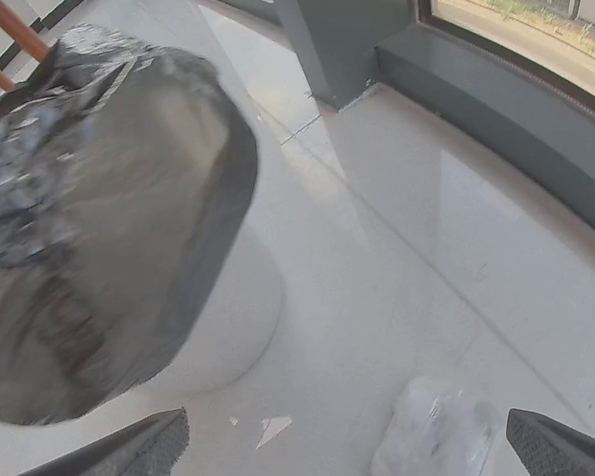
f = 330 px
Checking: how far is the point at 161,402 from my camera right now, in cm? 32.8 cm, roughly.
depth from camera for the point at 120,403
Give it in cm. The depth is 34.5 cm.
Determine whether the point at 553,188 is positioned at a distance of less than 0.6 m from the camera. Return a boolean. True
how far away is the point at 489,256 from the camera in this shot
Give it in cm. I'd estimate 26.9 cm.
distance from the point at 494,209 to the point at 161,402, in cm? I get 39.7 cm.
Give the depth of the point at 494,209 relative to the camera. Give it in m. The point at 494,209 sits about 0.285 m away.
